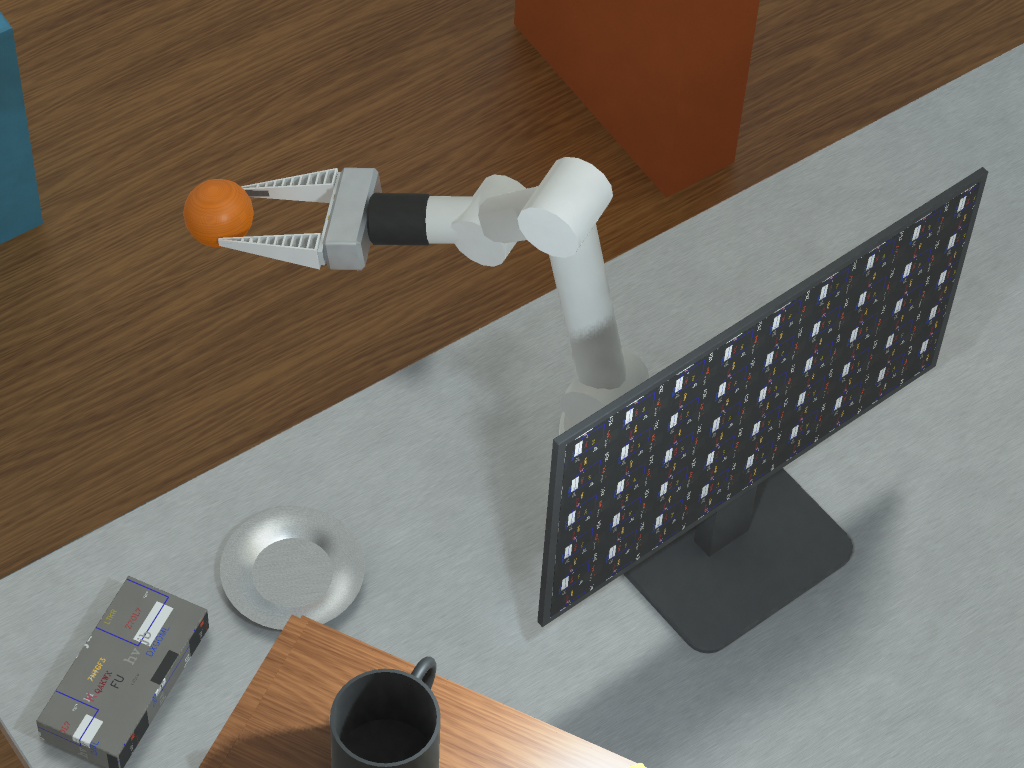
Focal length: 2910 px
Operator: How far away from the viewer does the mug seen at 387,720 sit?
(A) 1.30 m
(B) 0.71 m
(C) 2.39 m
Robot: C
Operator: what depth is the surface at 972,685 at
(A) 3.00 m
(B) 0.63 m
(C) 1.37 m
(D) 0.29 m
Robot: A
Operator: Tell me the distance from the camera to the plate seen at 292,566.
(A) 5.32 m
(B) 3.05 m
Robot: B
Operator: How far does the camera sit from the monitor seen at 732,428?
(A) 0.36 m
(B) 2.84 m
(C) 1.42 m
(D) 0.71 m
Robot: B
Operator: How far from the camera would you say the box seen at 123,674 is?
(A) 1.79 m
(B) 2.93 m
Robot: B
